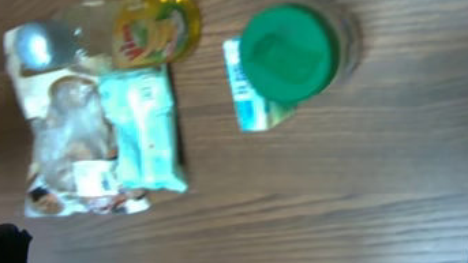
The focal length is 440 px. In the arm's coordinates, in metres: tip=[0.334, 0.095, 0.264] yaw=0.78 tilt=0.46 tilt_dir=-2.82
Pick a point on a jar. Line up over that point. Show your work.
Jar: at (299, 40)
Spot straight below the gripper: (408, 60)
Offset right in the picture ~ -0.060 m
Offset up in the picture ~ 0.021 m
Picture right, in the arm's axes = (cos(yaw), sin(yaw)) = (cos(0.78), sin(0.78)) = (0.711, 0.703)
Picture up, in the arm's axes = (-sin(yaw), cos(yaw)) = (-0.703, 0.711)
Move = offset right * picture right + offset up * picture up = -0.060 * (0.711, 0.703) + 0.021 * (-0.703, 0.711) = (-0.057, -0.027) m
Target = tip + move = (0.334, 0.095) + (-0.057, -0.027) = (0.277, 0.068) m
Distance to move = sqrt((-0.057)**2 + (-0.027)**2) = 0.063 m
Already lined up (within 0.02 m)? 0.063 >= 0.02, so no
